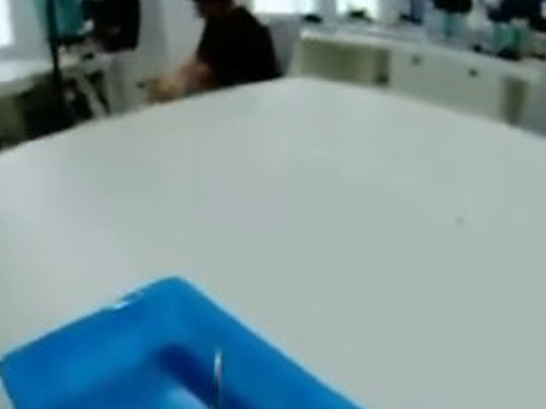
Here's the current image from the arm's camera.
Is the gap between the camera and the spot at pixel (225, 227) smaller than 40 in?
=> Yes
Can you see whether the spot at pixel (539, 314) or the spot at pixel (503, 38) is farther from the camera?
=> spot at pixel (503, 38)
Determine whether the spot at pixel (80, 390) or the spot at pixel (316, 344) is closer to the camera.
=> spot at pixel (80, 390)
What's the 3D distance the spot at pixel (80, 390) to the spot at pixel (503, 38) (inches)?
=> 209.5
How far would I have to move to get from the spot at pixel (225, 227) to the spot at pixel (539, 314) in a straight line (inches)?
=> 12.1
What's the depth to the spot at pixel (411, 388) (inches)?
=> 9.5
